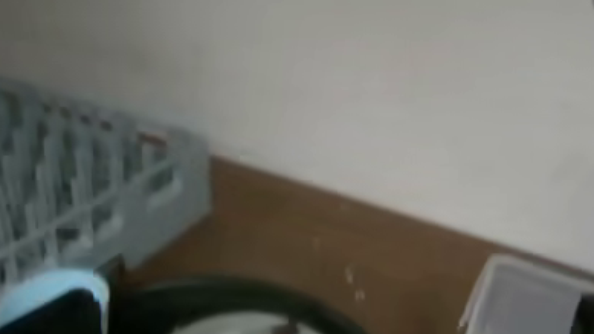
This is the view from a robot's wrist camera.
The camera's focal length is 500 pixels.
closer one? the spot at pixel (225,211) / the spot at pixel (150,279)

spot at pixel (150,279)

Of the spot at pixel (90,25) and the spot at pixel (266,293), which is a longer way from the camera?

spot at pixel (90,25)

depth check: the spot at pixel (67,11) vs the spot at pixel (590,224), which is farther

spot at pixel (67,11)

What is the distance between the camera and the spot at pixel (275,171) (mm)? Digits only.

800

